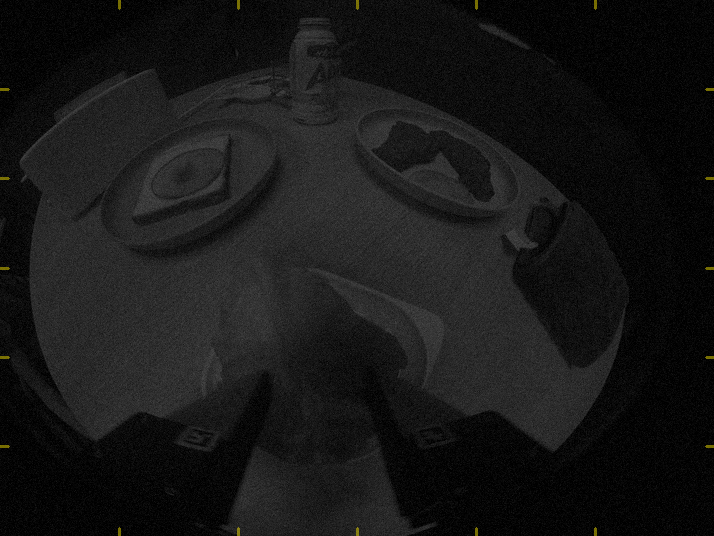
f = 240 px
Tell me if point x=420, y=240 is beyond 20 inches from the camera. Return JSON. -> {"answer": false}
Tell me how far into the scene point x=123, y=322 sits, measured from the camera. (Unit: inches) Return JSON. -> {"answer_in": 5.0}
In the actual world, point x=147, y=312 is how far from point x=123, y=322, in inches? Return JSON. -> {"answer_in": 1.2}
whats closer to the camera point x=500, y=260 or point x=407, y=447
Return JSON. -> {"answer": "point x=407, y=447"}
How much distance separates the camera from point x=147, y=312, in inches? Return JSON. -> {"answer_in": 5.4}
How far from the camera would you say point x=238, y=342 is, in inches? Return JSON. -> {"answer_in": 4.8}
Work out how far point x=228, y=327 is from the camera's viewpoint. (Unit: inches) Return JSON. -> {"answer_in": 4.8}
